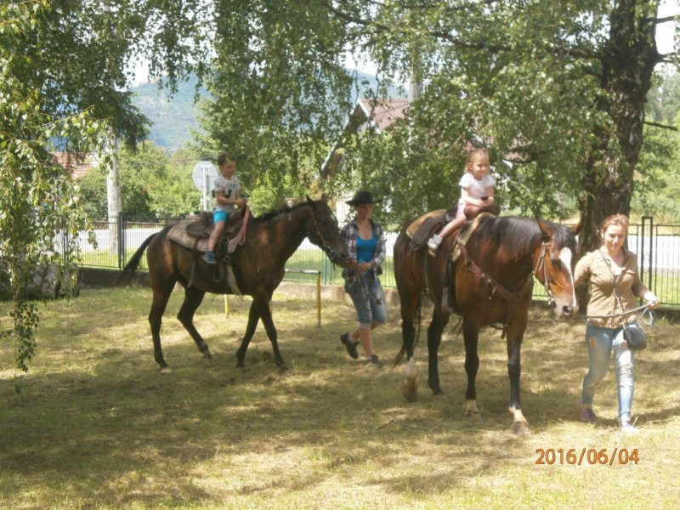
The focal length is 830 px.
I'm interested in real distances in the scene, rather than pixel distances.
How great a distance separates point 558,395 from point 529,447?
216 cm

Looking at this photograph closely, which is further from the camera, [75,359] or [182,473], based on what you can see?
[75,359]

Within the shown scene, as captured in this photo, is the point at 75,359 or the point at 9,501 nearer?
the point at 9,501

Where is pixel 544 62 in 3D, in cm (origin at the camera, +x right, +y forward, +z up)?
(256, 1033, 241)

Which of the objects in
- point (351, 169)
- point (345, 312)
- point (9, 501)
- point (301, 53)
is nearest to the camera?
point (9, 501)

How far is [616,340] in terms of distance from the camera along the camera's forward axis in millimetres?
6555

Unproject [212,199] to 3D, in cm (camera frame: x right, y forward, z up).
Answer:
(-457, 2952, 199)

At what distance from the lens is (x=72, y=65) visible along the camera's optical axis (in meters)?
8.13

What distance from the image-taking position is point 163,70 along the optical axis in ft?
35.4

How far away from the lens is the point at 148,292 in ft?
60.8

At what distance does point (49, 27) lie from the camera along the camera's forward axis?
7.27 metres

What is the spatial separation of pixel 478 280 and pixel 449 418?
4.40 feet

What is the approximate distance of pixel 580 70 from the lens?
10789 millimetres

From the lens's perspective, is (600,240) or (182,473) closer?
(182,473)

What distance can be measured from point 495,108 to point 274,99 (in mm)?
2667

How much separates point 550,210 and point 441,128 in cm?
202

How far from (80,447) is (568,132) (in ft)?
22.6

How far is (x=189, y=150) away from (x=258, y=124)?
37388mm

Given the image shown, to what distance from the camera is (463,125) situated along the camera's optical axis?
10.6 m

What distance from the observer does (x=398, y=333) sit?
12953 millimetres

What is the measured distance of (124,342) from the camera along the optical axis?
12.4 metres

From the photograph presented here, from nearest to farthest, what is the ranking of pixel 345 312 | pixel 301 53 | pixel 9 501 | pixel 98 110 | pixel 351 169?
pixel 9 501
pixel 98 110
pixel 301 53
pixel 351 169
pixel 345 312

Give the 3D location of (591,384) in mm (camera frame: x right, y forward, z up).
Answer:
(2082, 6848, -1075)
